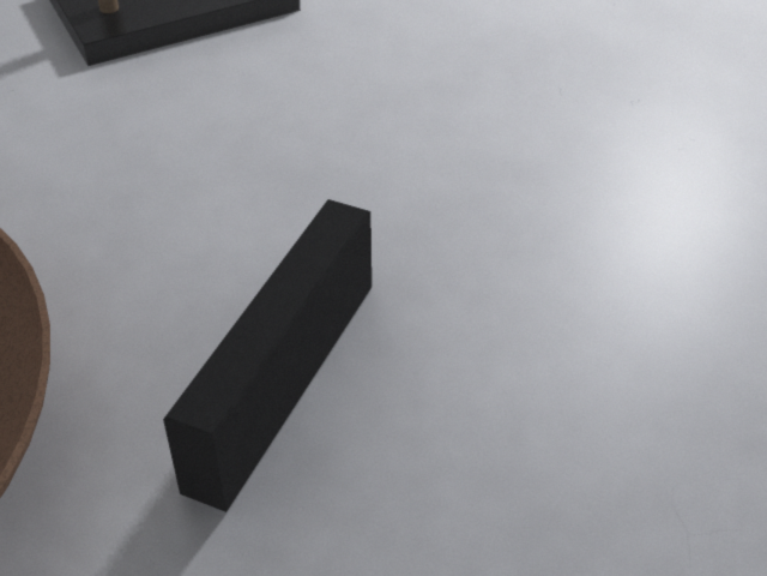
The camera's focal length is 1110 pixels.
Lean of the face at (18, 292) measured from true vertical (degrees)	36
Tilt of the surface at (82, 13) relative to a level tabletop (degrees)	0
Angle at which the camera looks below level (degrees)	44
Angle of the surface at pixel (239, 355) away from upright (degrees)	90
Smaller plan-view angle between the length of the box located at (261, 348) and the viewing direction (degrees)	24
